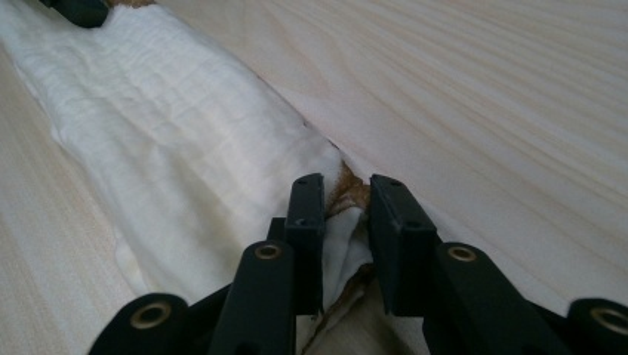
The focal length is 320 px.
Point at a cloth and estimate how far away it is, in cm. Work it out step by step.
Pixel: (193, 147)
Edge pixels: (99, 195), (281, 100)
Size in the image = √((281 - 99)² + (195 - 100)²) = 205 px
True size ≈ 6.8 cm
Depth = focal length × true size / size in the image = 320 × 6.8 / 205 = 10.6 cm
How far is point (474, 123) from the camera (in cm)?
12.7
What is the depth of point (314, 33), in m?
0.16
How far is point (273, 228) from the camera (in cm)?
7.8
